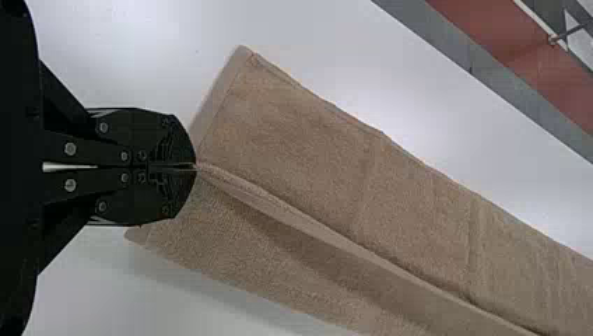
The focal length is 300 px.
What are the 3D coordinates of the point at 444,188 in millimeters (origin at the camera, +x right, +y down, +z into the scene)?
(204, 30, 417)

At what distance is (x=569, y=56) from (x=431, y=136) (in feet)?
12.092

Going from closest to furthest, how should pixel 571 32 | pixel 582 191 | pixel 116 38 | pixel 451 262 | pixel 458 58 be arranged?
pixel 116 38, pixel 451 262, pixel 582 191, pixel 458 58, pixel 571 32

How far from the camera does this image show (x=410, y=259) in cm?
36.2

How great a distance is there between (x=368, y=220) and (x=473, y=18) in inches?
101.42

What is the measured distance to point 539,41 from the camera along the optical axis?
2707mm

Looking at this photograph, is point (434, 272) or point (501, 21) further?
point (501, 21)

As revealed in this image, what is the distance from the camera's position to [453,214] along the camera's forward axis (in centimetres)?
41.5

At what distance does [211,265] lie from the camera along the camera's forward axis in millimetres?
267

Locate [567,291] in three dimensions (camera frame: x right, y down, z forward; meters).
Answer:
(0.441, 0.204, 0.489)

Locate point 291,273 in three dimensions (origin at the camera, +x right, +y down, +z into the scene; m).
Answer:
(-0.005, 0.105, 0.296)

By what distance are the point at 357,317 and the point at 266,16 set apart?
1.164ft

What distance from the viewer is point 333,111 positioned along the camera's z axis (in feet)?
1.185

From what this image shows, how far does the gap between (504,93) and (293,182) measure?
247.9 cm

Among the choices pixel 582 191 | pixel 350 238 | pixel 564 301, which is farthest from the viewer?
pixel 582 191

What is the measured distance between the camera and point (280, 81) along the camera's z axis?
33.9 cm

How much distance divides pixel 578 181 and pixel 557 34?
10.903ft

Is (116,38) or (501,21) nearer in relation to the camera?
(116,38)

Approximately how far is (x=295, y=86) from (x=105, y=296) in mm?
268

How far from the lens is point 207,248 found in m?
0.268

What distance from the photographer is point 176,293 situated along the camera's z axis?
25.1cm

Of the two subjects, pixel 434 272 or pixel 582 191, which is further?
pixel 582 191

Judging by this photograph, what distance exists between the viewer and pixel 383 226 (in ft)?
1.168
